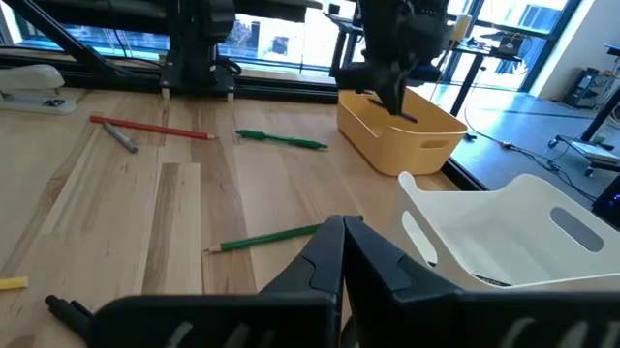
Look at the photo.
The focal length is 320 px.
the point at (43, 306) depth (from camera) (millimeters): 217
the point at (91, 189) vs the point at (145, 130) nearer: point at (91, 189)
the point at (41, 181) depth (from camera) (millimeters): 313
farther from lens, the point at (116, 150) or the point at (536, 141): point at (536, 141)
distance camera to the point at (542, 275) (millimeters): 335
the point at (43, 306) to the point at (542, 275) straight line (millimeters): 451
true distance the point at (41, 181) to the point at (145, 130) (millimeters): 141
